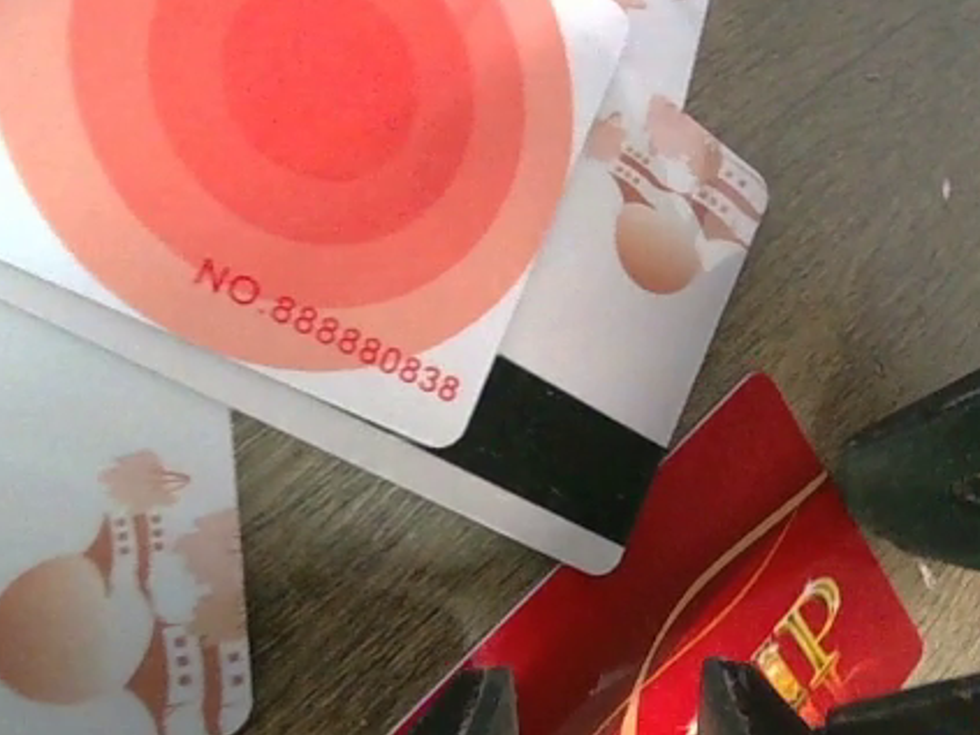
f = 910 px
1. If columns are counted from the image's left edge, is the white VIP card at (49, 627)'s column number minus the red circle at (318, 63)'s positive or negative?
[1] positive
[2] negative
[2]
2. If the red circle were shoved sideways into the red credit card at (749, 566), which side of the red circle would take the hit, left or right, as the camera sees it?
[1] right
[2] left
[1]
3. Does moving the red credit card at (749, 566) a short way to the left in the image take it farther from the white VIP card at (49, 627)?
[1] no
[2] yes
[1]
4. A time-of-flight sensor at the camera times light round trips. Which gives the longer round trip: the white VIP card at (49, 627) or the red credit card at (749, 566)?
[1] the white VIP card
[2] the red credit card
[2]
